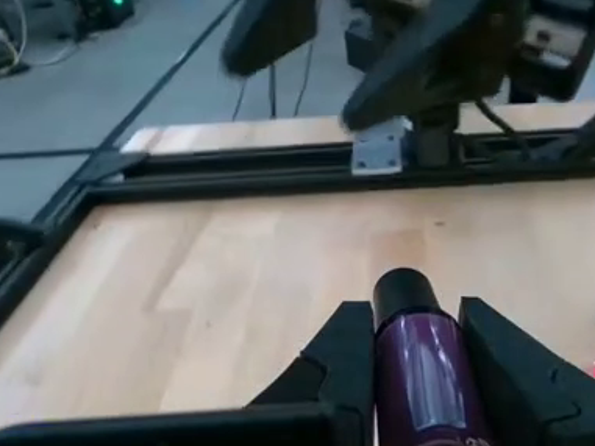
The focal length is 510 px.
Query: Could you figure out which of the spot at pixel <108, 217> and the spot at pixel <150, 120> is farther away?
[1] the spot at pixel <150, 120>
[2] the spot at pixel <108, 217>
Result: [1] the spot at pixel <150, 120>
Query: Give me the range from the camera to the spot at pixel <153, 13>.
[1] 1189 centimeters
[2] 1919 centimeters
[3] 456 centimeters
[4] 736 centimeters
Result: [3] 456 centimeters
Query: Say the depth of the spot at pixel <406, 395>.
[1] 7 centimeters
[2] 5 centimeters
[3] 11 centimeters
[4] 17 centimeters
Result: [1] 7 centimeters
Query: Distance to the spot at pixel <522, 269> exceeds distance to the spot at pixel <447, 371> by how much?
[1] 79 centimeters
[2] 19 centimeters
[3] 49 centimeters
[4] 31 centimeters
Result: [4] 31 centimeters
Query: Checking: how far is the spot at pixel <52, 134> from my camera right now?
[1] 2268 centimeters
[2] 287 centimeters
[3] 571 centimeters
[4] 1138 centimeters
Result: [2] 287 centimeters
Query: So how far is the spot at pixel <447, 371> from the spot at pixel <150, 120>?
[1] 76 centimeters
[2] 292 centimeters
[3] 119 centimeters
[4] 186 centimeters
Result: [2] 292 centimeters
Query: how far is it the spot at pixel <522, 269> to the spot at pixel <406, 395>
[1] 35 centimeters
[2] 60 centimeters
Result: [1] 35 centimeters
